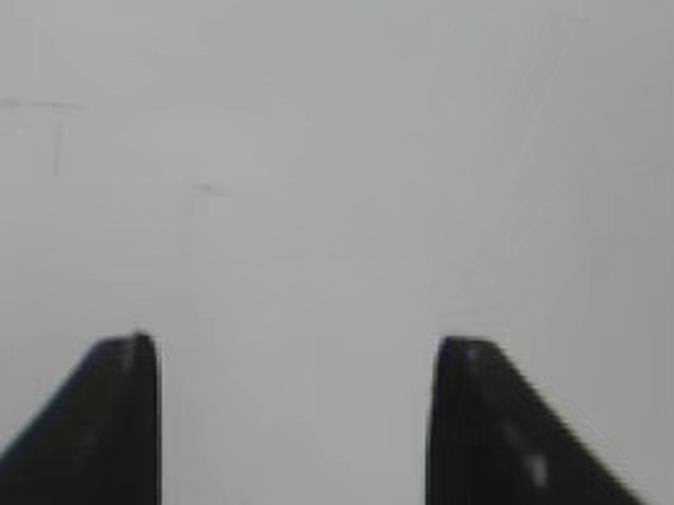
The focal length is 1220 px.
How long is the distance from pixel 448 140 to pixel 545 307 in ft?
0.219

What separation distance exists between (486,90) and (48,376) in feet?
0.578

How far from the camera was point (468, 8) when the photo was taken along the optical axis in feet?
1.437

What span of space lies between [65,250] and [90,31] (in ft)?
0.296

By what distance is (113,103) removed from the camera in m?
0.392

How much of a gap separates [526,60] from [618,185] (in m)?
0.058

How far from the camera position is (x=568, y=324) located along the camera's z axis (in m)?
0.362

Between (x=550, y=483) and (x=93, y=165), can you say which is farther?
(x=93, y=165)

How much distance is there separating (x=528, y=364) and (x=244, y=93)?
129 millimetres

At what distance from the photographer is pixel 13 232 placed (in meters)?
0.358

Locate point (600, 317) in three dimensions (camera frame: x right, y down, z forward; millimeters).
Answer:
(77, 18, 365)

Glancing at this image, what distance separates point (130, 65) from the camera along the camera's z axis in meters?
0.402

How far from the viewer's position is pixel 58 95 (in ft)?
1.280

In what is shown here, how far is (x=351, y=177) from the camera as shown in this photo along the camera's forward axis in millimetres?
386

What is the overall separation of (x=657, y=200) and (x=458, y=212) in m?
0.066

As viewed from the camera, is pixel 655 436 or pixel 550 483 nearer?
pixel 550 483

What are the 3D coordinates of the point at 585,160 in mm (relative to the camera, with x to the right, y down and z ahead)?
(81, -30, 400)

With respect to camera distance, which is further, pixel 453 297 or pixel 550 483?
pixel 453 297

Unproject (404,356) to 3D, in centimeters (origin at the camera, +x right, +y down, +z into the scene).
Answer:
(1.9, 2.9, 34.9)

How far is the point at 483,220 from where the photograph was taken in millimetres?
381

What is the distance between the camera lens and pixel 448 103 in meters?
0.409
